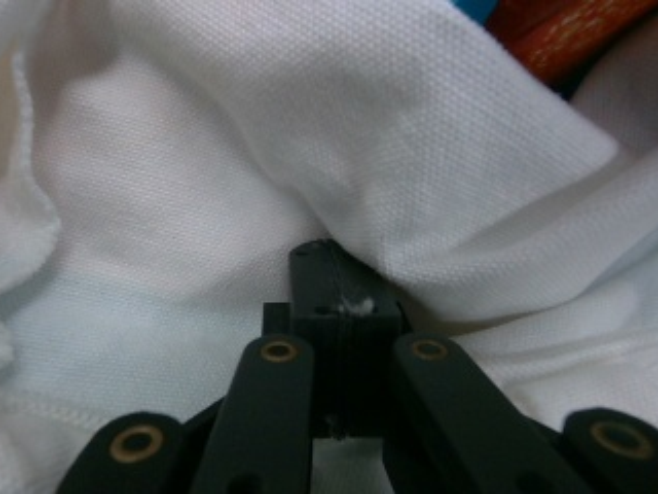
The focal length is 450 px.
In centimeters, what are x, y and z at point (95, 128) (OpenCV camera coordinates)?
(-4.6, -2.4, 8.5)

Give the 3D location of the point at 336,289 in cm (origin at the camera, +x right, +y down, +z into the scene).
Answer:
(0.1, 0.7, 7.9)

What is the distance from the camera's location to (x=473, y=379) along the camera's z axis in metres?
0.063

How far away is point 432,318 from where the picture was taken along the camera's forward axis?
3.63 inches

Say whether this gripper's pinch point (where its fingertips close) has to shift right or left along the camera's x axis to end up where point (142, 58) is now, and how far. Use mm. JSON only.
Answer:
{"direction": "left", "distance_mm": 35}

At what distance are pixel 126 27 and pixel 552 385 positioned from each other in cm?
12.6

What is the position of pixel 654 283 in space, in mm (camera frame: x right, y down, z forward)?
(92, 10, 134)

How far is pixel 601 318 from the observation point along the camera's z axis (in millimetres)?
127

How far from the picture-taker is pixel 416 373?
64mm

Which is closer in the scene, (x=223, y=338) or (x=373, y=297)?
(x=373, y=297)

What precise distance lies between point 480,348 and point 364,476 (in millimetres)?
37

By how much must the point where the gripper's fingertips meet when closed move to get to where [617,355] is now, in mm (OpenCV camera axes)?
(80, 22, 17)

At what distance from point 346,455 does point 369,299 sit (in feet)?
0.120

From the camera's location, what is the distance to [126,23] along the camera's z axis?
76 millimetres

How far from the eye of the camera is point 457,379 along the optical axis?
6.3cm

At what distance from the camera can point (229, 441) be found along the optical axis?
5.1 cm

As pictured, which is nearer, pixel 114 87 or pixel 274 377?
pixel 274 377

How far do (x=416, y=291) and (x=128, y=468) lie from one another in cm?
5.5

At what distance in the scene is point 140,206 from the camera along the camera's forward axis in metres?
0.089

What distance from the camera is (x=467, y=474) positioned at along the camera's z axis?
0.050 metres

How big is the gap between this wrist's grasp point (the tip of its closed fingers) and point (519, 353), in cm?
4.9

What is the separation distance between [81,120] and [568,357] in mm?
132

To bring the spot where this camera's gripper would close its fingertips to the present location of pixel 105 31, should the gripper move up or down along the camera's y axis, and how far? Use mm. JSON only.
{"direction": "up", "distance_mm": 47}

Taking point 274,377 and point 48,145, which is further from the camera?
point 48,145

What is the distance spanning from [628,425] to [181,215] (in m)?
0.081
